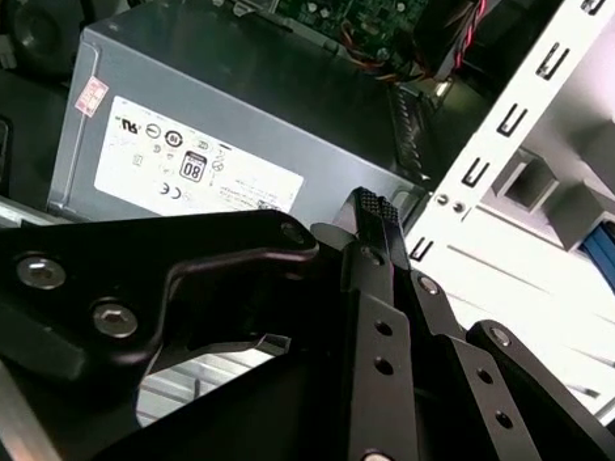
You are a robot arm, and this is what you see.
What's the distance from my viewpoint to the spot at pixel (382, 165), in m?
Roughly 0.207 m.
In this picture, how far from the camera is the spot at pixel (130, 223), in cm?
Roughly 9.4 cm.
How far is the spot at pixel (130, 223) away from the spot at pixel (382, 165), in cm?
Roughly 13.1 cm.
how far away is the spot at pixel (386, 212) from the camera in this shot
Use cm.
Roughly 15.6 cm.
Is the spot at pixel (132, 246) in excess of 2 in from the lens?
Yes.
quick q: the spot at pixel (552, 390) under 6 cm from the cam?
No.
